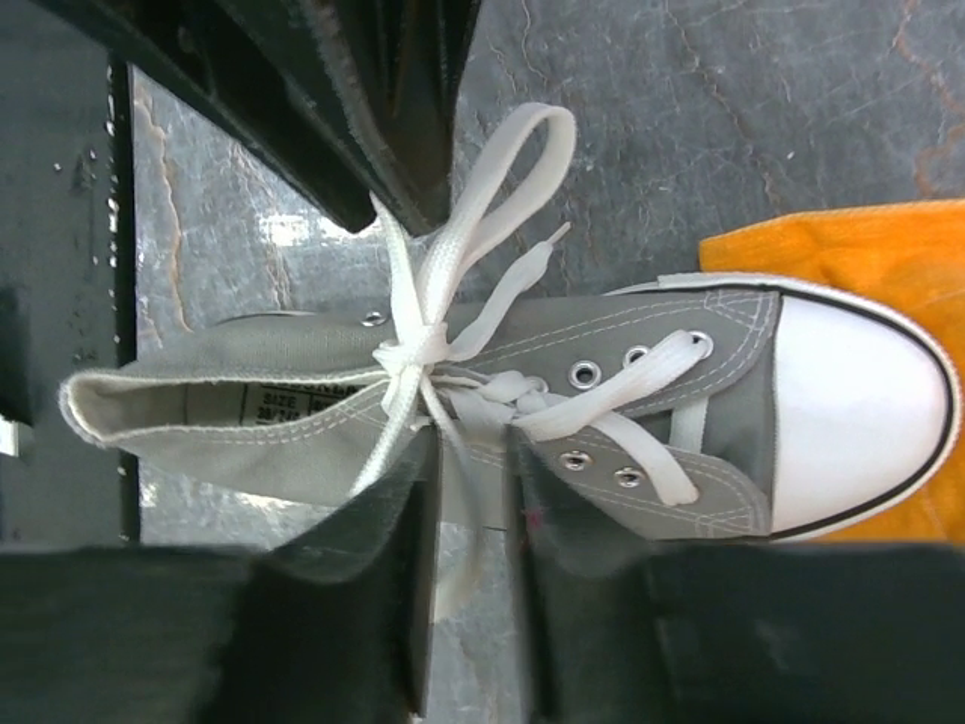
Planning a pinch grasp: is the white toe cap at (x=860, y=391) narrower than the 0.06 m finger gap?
Yes

